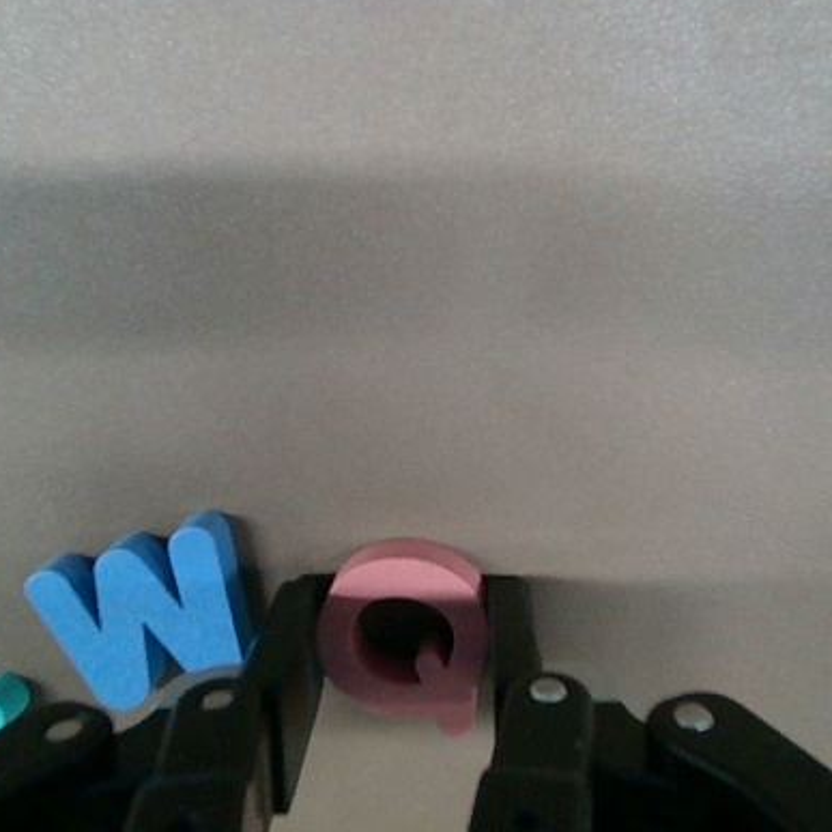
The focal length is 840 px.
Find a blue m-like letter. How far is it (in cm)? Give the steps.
Location: (149, 600)
Endpoints: (58, 643), (242, 587)
Size in pixels = sqrt((242 - 58)^2 + (643 - 587)^2) = 192 px
Real size ≈ 3.7 cm
Distance from the camera = focal length * real size / size in pixels = 840 * 3.7 / 192 = 16.2 cm
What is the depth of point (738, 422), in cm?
14.5
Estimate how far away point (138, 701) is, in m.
0.157
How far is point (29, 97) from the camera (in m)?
0.141
